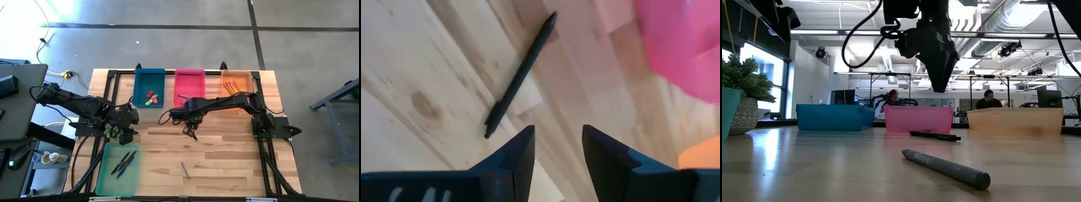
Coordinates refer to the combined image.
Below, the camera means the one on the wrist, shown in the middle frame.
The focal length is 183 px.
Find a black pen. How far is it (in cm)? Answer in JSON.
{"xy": [519, 74], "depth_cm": 18.1}
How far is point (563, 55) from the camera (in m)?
0.18
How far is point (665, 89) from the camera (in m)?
0.21
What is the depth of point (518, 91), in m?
0.19
